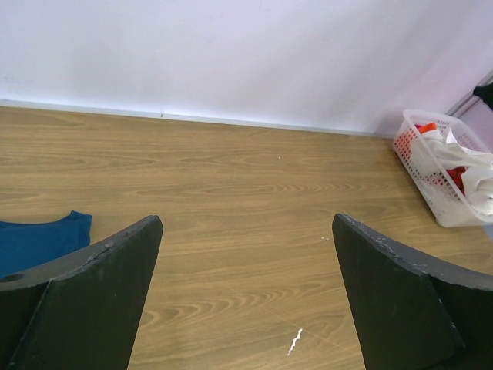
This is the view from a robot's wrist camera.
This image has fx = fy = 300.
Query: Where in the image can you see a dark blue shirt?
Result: (38, 239)
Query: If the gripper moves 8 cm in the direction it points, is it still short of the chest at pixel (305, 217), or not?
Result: not in the image
